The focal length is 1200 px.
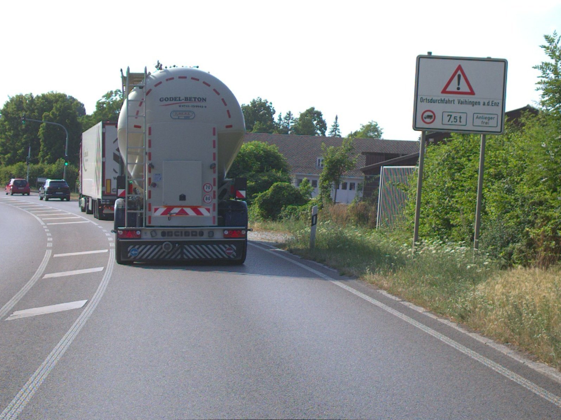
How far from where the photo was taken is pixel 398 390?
30.2 feet

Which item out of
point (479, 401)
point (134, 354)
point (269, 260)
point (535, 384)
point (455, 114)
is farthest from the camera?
point (269, 260)

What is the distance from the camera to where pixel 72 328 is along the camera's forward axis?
12805mm

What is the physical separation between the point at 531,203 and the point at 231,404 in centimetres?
1535

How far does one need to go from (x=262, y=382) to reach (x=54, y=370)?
181 centimetres

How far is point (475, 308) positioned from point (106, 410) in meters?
6.18

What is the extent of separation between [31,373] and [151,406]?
1.82m

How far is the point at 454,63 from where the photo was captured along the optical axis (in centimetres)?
1996

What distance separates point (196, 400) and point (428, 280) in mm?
9633

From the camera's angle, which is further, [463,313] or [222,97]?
[222,97]

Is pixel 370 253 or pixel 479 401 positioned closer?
pixel 479 401

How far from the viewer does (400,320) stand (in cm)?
1394

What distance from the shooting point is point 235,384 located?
30.4 ft

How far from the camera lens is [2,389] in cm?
905

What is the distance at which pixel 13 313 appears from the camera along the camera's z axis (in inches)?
562

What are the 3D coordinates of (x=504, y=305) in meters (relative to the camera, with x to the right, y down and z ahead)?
(2.46, 1.05, 13.25)

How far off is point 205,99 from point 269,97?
1.25 metres

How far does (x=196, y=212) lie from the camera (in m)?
22.3

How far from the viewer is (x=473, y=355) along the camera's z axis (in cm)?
1115

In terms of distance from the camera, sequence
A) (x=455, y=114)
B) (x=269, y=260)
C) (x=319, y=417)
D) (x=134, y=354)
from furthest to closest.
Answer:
(x=269, y=260) → (x=455, y=114) → (x=134, y=354) → (x=319, y=417)

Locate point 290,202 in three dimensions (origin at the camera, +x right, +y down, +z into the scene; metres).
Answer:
(0.39, -0.32, 48.78)

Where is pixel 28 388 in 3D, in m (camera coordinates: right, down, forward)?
(-1.89, 1.34, 9.01)

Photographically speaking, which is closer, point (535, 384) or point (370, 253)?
point (535, 384)
